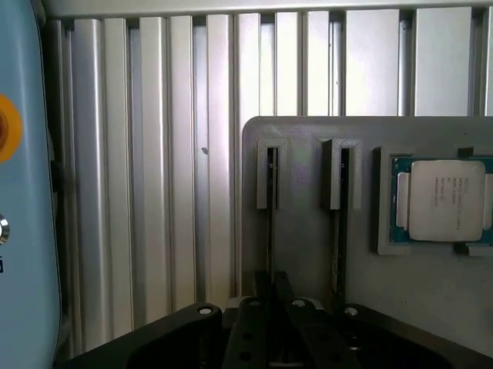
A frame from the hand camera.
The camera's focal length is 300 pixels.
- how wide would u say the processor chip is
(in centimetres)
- 3.8 centimetres
